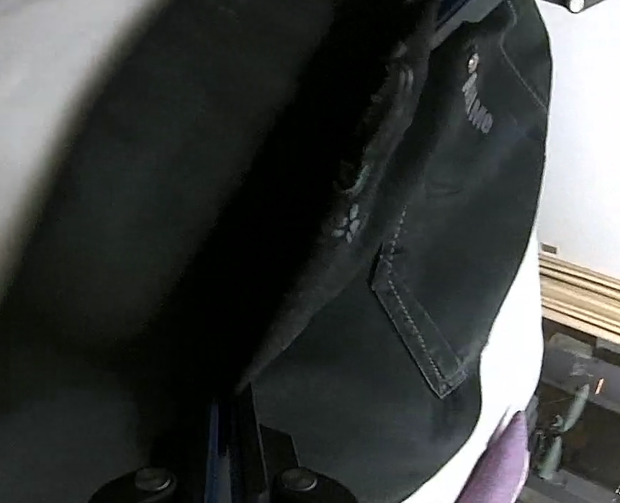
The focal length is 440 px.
(1) I'm trying to tell which is farther from the camera, the surface at <567, 419> or the surface at <510, 437>.
Solution: surface at <567, 419>
(2) When you look at this photo, can you tell me which of the two, the surface at <321, 486> or the surface at <551, 362>, is positioned farther away from the camera that took it?
Solution: surface at <551, 362>
(3) Measure the surface at <510, 437> to the surface at <551, 362>, straight line. (in centimeters)
Solution: 226
(4) how far apart the surface at <321, 486> and the surface at <567, 419>
(in centimeters)
Solution: 330
